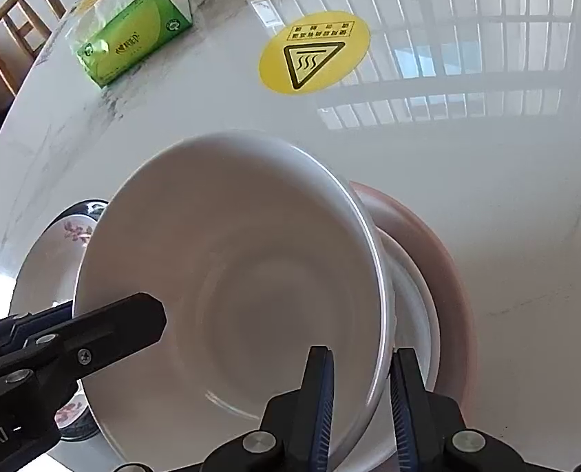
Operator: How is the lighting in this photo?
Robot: Bright, with reflections on the table
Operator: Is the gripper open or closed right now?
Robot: The gripper is closed on the rim of a dish.
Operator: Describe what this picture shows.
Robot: A black gripper holds a tilted white bowl by its rim over a stack with another white dish and a pink one, on a shiny pale table with a flower-patterned dish, a yellow warning sticker and a green package nearby.
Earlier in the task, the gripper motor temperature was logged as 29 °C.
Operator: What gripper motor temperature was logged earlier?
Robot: The logged gripper motor temperature was 29 °C.
Operator: Point (39, 211): how much farther than the smaller white dish @ (419, 315), in millimetres? Leave out the unit.
Robot: 291
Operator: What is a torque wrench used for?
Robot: A torque wrench is used to tighten a bolt or nut to a set torque.
